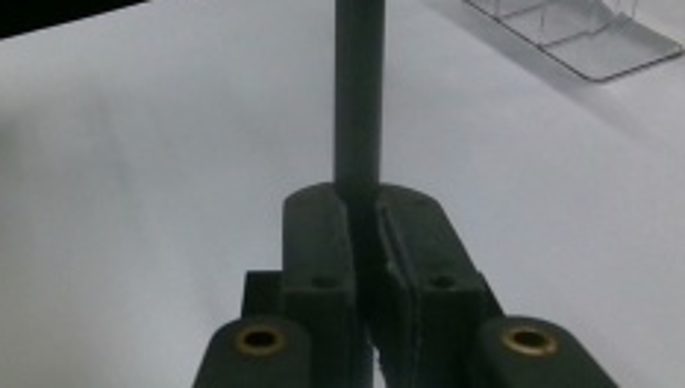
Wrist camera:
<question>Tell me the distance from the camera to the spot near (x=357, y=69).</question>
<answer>~8.0 centimetres</answer>
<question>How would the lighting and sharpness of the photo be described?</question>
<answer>Dim and somewhat blurry.</answer>
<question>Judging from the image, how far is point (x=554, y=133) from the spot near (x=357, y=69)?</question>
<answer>~23.3 centimetres</answer>
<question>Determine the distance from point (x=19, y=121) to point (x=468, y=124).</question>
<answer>~25.5 centimetres</answer>
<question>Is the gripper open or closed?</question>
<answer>The gripper is nearly closed, with only a narrow gap between its fingers.</answer>
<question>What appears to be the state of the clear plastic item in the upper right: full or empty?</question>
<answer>The clear plastic item appears to be empty.</answer>
